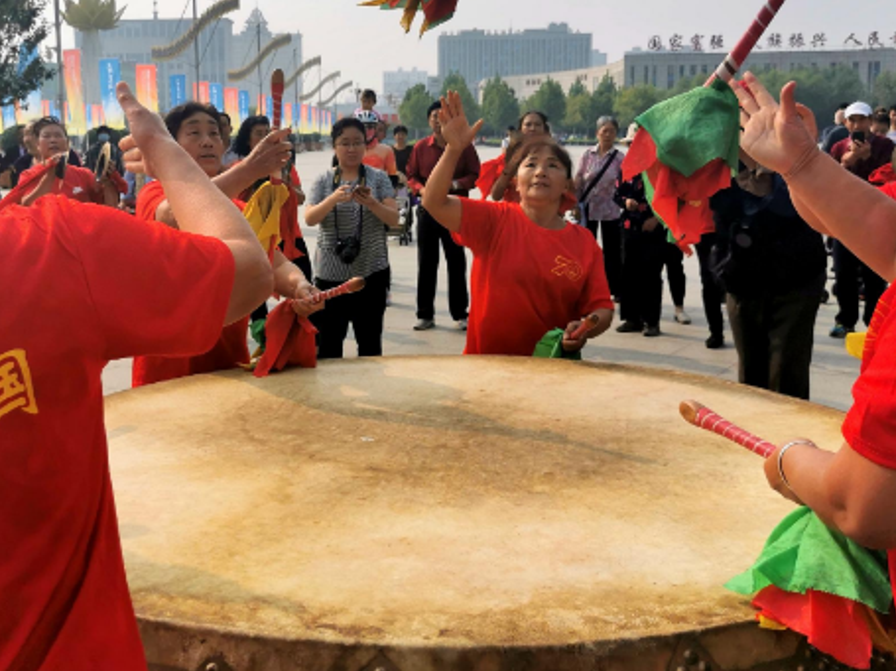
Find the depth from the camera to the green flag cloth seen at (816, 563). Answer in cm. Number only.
140.2
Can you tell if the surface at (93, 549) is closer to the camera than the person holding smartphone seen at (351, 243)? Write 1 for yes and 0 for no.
1
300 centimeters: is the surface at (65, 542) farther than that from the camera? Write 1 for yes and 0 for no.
0
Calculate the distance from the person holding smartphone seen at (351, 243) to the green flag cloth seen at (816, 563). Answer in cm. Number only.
319.0
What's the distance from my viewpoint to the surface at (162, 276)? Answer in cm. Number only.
123.1
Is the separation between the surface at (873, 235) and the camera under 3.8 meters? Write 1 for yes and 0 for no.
1
